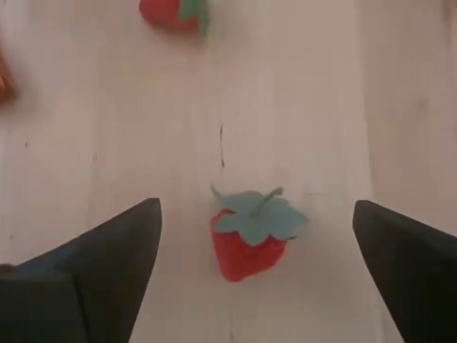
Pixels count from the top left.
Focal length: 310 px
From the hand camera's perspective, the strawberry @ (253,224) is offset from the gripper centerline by 1.8 cm down.
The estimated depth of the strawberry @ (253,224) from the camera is 14.3 cm.
